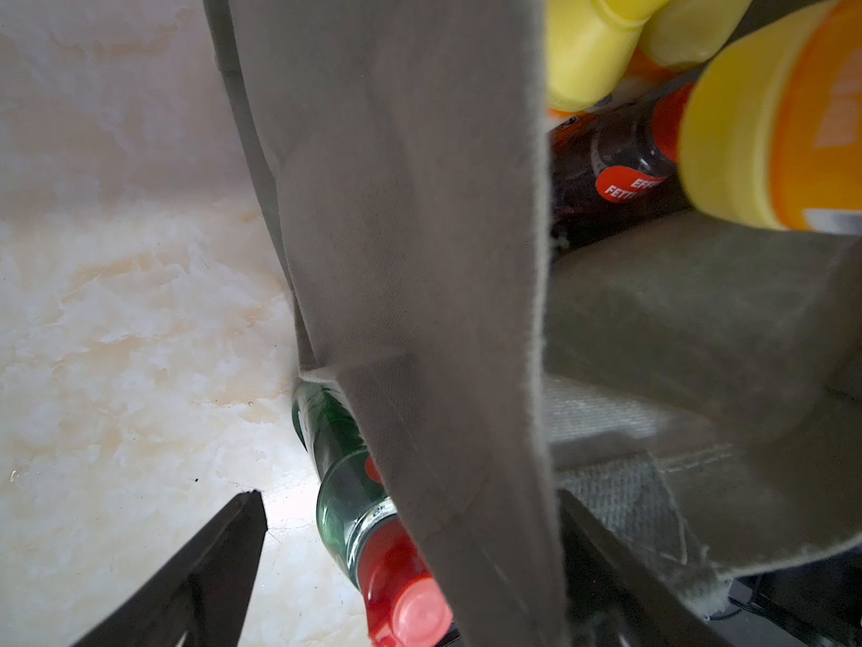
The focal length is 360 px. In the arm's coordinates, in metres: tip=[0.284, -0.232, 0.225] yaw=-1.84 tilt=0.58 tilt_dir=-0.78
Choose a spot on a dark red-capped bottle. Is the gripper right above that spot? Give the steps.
Dark red-capped bottle: pixel (352, 504)
Where the gripper would land: (349, 433)
Error right in the image ≈ -0.003 m
Error up in the image ≈ -0.020 m
Image right, in the arm's axes = (cos(yaw), sin(yaw)) = (cos(-1.84), sin(-1.84)) = (-0.266, -0.964)
Image up, in the arm's axes = (-sin(yaw), cos(yaw)) = (0.964, -0.266)
Move = error right × image right + error up × image up = -0.003 × (-0.266, -0.964) + (-0.020) × (0.964, -0.266) = (-0.018, 0.008) m
Target = tip + move = (0.284, -0.232) + (-0.018, 0.008) = (0.266, -0.224) m
Length of the move = √((-0.018)² + 0.008²) = 0.01970 m
Lined up (within 0.02 m)? 0.01970 < 0.02, so yes
